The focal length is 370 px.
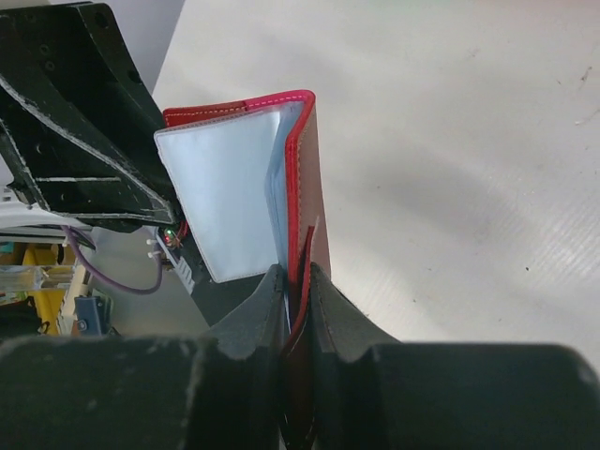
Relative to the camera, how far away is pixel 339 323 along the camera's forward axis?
0.087 m

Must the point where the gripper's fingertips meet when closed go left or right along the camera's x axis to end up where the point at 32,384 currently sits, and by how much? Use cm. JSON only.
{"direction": "left", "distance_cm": 2.2}

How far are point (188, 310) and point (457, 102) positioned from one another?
1.363 ft

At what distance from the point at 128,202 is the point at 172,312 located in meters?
0.380

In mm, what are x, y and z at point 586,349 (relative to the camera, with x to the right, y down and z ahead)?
(172, 72, 218)

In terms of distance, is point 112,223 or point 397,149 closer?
point 112,223

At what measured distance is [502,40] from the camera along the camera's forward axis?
0.266 meters

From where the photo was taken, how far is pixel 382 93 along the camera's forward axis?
33.1cm

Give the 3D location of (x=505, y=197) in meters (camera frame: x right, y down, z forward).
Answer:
(0.144, -0.023, 0.255)

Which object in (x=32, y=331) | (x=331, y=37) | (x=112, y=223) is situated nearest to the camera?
(x=112, y=223)

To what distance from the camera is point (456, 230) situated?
0.277m

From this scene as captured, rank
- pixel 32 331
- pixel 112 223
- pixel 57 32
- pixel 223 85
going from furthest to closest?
pixel 32 331 > pixel 223 85 > pixel 112 223 > pixel 57 32

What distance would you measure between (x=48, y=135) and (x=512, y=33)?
0.311 m

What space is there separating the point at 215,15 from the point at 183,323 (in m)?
0.450

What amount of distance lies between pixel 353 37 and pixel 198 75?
0.289 metres

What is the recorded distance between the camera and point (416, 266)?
295 mm

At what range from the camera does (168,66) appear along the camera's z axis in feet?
2.045

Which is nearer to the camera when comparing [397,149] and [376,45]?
[397,149]

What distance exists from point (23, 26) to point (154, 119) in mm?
70

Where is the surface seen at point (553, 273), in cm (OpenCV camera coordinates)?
(16.2, 2.8, 23.3)

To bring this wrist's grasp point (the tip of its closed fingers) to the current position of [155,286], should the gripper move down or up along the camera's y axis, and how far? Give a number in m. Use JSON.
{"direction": "down", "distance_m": 0.070}

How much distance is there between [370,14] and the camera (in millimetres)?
347

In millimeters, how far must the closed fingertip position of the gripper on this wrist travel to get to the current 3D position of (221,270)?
34

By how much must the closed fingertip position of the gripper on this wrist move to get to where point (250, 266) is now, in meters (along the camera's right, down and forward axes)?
(-0.020, -0.002, 0.008)

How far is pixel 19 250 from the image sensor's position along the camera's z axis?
2.784m

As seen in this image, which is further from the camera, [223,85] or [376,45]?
[223,85]

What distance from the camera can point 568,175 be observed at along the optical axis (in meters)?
0.232
